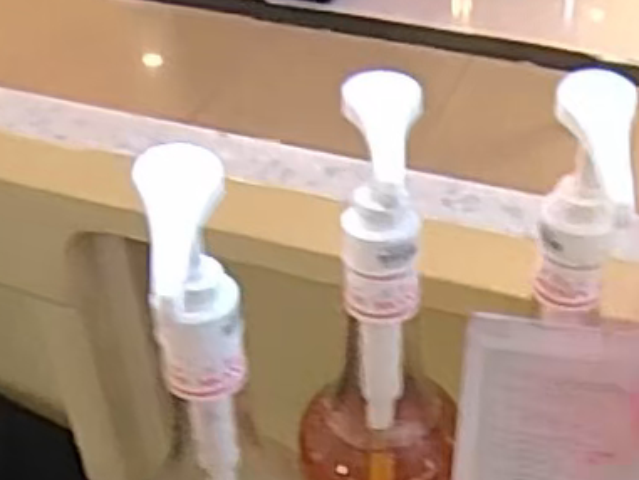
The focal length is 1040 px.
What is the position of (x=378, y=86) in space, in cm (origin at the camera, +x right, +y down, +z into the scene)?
(2.3, -5.9, 40.4)

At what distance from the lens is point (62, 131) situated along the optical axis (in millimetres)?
1080

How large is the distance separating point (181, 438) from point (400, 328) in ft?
0.36

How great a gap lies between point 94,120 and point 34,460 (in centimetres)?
36.8

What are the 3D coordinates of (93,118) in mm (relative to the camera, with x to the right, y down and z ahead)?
(-236, -126, 1111)

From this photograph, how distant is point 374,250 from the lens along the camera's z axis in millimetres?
431

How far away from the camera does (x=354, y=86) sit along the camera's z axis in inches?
15.96

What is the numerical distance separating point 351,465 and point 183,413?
103mm

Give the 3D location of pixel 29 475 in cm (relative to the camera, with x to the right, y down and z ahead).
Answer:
(-25.5, 20.8, 91.7)

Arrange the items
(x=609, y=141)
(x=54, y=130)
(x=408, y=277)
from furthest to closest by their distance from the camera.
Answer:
1. (x=54, y=130)
2. (x=408, y=277)
3. (x=609, y=141)

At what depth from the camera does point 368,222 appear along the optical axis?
1.414 feet

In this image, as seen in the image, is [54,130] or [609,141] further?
[54,130]

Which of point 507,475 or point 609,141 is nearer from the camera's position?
point 609,141

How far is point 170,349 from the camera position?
1.351 ft

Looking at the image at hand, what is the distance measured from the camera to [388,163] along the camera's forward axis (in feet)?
1.23

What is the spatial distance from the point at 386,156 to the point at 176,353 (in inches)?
4.50

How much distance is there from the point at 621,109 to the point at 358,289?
0.438 ft

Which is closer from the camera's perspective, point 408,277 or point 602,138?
point 602,138

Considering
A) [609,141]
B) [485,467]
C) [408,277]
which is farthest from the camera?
[485,467]

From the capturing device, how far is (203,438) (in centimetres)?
45.6

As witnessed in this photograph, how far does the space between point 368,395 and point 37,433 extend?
529 mm

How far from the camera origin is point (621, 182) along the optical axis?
37.7cm

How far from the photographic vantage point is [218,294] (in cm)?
40.5
